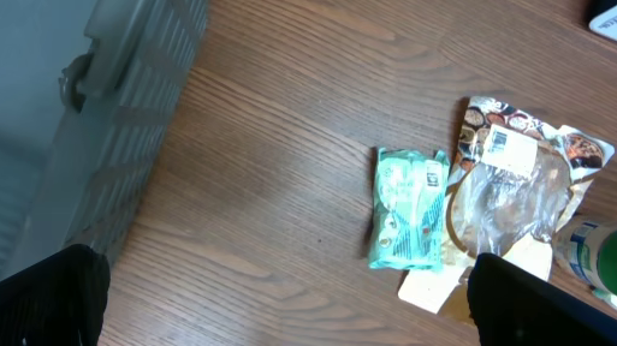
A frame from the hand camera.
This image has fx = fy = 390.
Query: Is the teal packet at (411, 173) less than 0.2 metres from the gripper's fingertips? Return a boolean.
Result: False
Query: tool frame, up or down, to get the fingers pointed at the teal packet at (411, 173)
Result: Down
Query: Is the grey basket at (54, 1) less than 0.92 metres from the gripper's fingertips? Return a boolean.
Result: True
